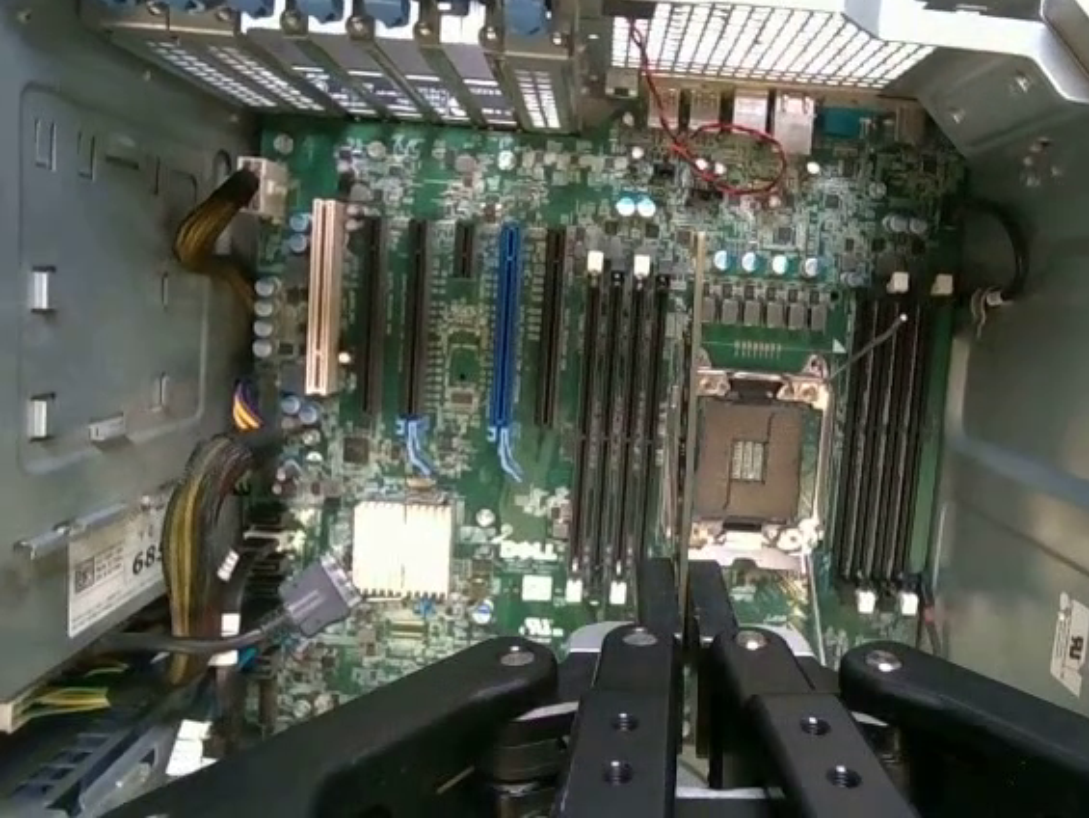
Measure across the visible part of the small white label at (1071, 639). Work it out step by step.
True span ≈ 3.3 cm
Edge pixels: (1066, 688), (1077, 596)
Apparent span = √((1077 - 1066)² + (688 - 596)²) = 93 px
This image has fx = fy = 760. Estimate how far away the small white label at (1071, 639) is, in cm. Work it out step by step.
Distance = focal length · true span / apparent span = 760 · 3.3 / 93 = 27.0 cm
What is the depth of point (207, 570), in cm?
27.9
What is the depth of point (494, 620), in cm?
36.0
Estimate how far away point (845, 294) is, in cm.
35.3
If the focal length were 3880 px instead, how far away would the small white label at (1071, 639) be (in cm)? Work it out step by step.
Distance = focal length · true span / apparent span = 3880 · 3.3 / 93 = 137.7 cm
